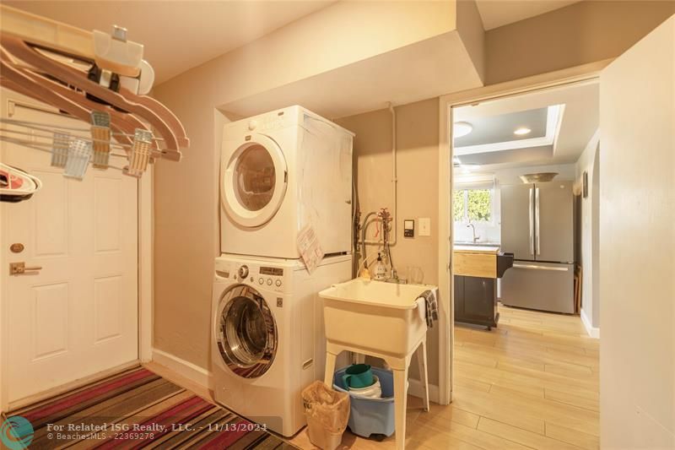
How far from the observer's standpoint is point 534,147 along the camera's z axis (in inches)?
163

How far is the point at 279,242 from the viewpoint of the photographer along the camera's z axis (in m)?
1.83

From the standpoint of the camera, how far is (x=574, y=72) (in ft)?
5.51

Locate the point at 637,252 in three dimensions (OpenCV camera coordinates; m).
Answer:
(1.28, 0.12, 1.33)

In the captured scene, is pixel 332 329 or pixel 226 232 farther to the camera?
pixel 226 232

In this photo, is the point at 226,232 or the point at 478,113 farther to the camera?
the point at 478,113

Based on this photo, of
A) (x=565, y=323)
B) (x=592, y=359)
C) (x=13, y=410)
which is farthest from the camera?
(x=565, y=323)

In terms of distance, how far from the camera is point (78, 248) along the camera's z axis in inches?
93.9

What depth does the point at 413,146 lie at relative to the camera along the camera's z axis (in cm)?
221

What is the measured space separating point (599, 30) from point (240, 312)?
260 centimetres

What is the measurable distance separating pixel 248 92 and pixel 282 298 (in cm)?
136

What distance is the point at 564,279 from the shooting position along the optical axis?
4.19 m

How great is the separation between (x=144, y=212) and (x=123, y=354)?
1.23m

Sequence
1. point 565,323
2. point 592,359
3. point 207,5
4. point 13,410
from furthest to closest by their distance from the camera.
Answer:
point 565,323
point 592,359
point 13,410
point 207,5

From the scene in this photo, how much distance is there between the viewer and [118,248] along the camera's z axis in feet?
8.57

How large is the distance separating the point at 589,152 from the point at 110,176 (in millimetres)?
4998

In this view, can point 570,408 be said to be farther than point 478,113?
No

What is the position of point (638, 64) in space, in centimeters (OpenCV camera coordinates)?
(127, -68, 131)

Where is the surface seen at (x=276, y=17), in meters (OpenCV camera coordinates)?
(-0.36, -1.21, 1.80)

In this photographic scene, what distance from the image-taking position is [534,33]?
5.86ft

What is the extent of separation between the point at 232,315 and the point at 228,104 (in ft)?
4.84

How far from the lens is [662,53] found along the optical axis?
3.88 feet

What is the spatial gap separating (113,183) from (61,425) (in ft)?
5.62
